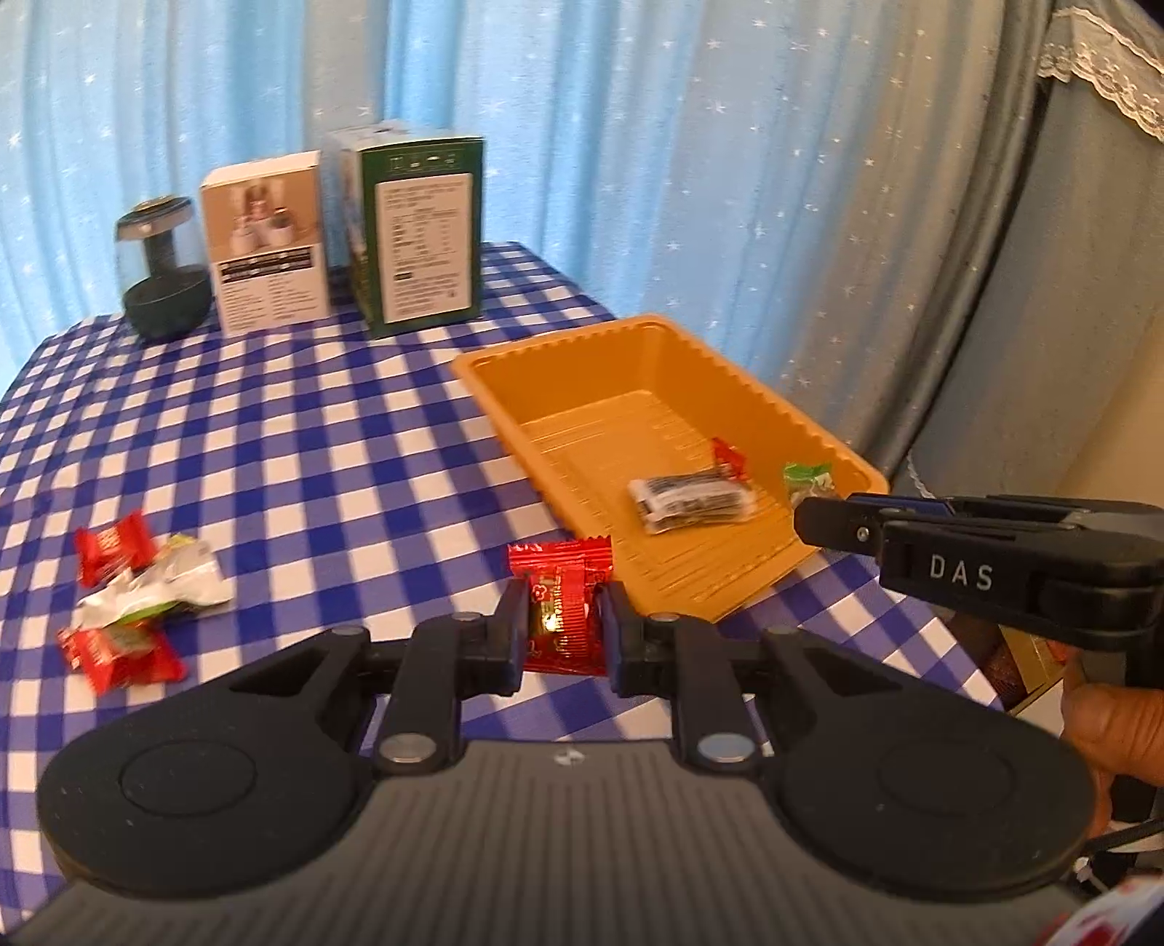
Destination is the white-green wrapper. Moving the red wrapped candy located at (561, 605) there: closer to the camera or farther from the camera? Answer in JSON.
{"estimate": "farther"}
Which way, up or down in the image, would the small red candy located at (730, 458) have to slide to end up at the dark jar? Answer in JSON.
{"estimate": "up"}
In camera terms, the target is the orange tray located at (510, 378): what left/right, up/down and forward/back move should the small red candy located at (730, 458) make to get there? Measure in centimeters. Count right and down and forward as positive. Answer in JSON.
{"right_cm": -15.9, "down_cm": -6.3, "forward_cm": 5.0}
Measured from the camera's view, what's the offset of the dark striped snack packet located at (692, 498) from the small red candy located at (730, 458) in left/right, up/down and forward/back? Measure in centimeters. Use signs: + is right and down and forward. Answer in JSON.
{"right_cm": -3.0, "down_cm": 2.7, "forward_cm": -0.8}
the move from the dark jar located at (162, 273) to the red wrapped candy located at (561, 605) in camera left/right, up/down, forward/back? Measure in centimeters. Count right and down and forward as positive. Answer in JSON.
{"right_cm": 48.0, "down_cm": 26.2, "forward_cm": -34.1}
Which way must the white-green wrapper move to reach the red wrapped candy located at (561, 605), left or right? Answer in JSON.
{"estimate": "right"}
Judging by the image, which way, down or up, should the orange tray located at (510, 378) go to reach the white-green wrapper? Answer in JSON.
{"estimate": "down"}
